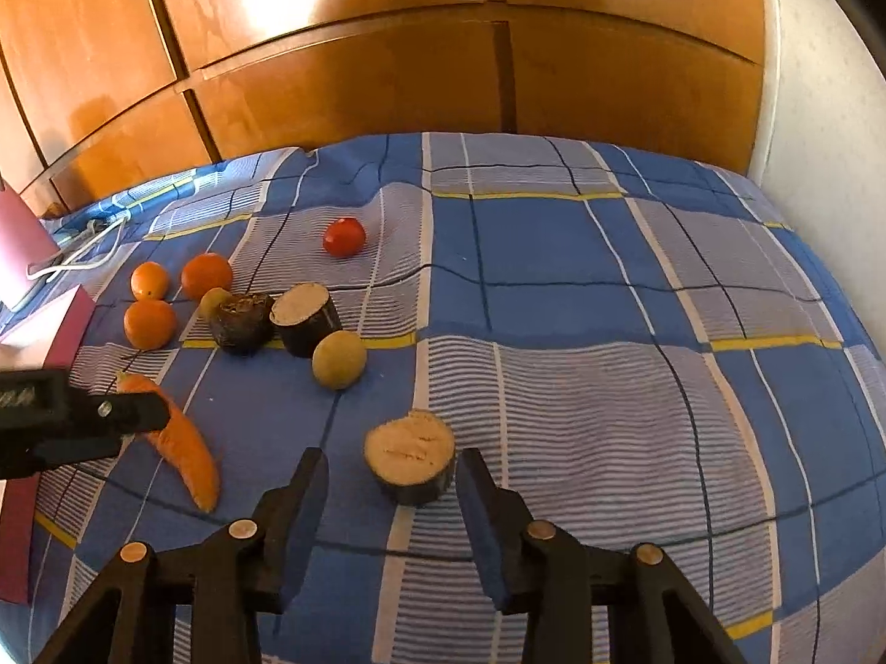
Query: If I flick the carrot sideways toward whichever left-or-right border of the image is farthest, does it go left or right?
Result: Right.
Query: If you ran a tape measure from the lens to each object, which of the carrot or the red tomato located at <345, 234> would give the smaller reading?
Result: The carrot.
Query: If objects in the photo were listed from top to bottom, which of the carrot or the red tomato located at <345, 234> would come earlier?
Result: The red tomato.
Query: A tight bounding box around the carrot must grow to also include the red tomato located at <345, 234>. Which side edge has to be pushed outward, the right or left one?
Result: Right.
Query: Suppose the image is a map with north at the top. Is the carrot north of the red tomato located at <345, 234>?
Result: No.
Query: Lowering the maximum range of a depth filter until one of the carrot or the red tomato located at <345, 234> is dropped, which goes first?
Result: The red tomato.
